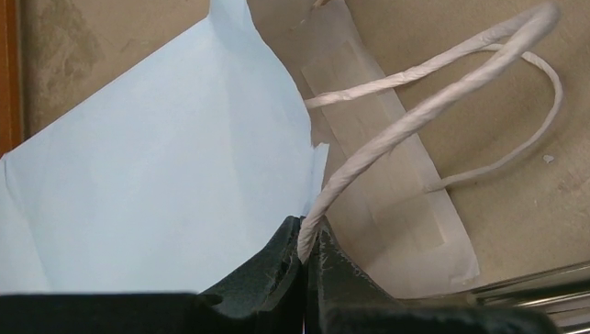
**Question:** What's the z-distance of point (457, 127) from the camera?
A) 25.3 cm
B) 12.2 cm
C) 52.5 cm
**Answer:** A

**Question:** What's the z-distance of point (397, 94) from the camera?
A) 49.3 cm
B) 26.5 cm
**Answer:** B

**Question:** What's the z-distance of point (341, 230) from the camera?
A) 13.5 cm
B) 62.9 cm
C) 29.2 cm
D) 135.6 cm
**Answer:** C

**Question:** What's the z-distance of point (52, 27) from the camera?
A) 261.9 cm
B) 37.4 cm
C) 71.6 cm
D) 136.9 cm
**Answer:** B

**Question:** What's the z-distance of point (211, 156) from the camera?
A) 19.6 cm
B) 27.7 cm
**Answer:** B

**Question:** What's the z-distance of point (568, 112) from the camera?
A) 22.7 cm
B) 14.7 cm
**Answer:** A

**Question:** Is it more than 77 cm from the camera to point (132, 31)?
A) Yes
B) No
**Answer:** B

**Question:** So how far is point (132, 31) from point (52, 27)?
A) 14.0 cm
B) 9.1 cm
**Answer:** B

